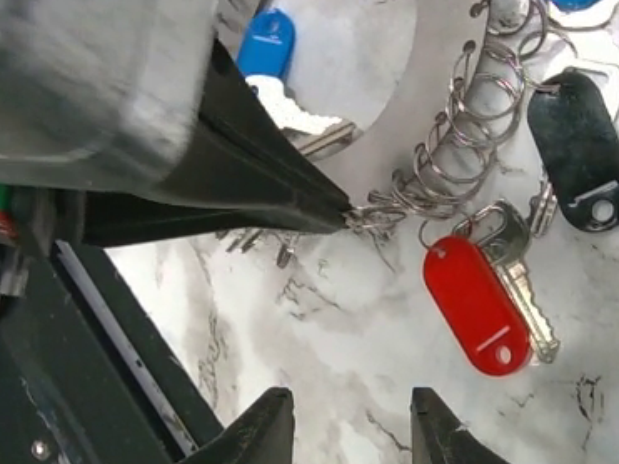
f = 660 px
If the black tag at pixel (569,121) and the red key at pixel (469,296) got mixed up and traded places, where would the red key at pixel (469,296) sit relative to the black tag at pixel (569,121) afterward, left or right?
right
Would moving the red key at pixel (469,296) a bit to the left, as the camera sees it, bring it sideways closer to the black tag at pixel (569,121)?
no
